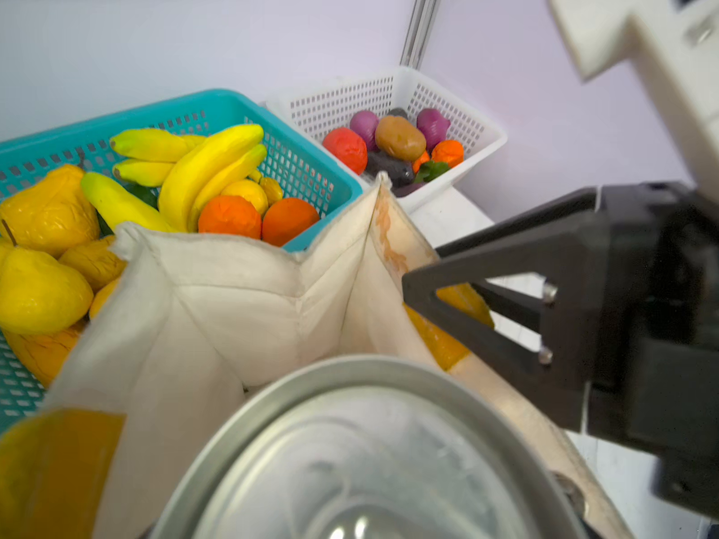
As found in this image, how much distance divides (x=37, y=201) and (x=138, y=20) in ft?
0.703

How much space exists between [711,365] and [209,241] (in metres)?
0.159

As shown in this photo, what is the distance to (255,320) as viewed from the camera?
6.96 inches

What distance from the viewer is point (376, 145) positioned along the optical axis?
53.1 cm

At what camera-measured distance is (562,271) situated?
88 mm

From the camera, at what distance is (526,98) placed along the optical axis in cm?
48.8

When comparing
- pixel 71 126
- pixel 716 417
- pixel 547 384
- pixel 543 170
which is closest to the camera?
pixel 716 417

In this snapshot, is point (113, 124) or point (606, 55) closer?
point (606, 55)

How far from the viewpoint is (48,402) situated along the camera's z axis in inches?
3.65

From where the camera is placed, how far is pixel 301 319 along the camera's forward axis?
0.613 ft

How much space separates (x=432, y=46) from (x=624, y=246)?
0.641m

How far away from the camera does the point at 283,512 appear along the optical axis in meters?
0.070

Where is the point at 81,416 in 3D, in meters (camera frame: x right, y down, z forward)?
(-0.088, 0.043, 0.100)

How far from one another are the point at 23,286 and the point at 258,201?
0.216 m

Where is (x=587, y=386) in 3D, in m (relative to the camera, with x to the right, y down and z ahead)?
(0.071, 0.034, 0.092)

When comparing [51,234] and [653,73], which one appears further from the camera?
[51,234]

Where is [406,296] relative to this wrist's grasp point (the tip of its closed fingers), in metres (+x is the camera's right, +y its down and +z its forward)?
(0.019, -0.038, 0.049)

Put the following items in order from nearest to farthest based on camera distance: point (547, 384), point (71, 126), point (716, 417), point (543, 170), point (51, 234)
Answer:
point (716, 417) < point (547, 384) < point (51, 234) < point (71, 126) < point (543, 170)

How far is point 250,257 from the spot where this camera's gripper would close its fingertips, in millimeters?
90

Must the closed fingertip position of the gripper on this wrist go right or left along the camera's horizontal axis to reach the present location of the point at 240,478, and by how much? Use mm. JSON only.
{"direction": "left", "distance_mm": 30}

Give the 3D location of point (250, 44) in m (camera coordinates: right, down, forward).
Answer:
(-0.151, -0.294, 0.427)

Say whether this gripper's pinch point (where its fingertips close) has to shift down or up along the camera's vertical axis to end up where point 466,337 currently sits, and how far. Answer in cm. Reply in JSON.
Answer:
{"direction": "up", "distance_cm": 2.3}

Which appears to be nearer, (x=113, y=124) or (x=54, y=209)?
(x=54, y=209)

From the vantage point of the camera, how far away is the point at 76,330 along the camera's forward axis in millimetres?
273

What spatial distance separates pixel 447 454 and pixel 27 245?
392 mm

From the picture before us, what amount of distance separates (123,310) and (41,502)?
0.177ft

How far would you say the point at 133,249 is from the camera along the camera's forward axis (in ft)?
0.391
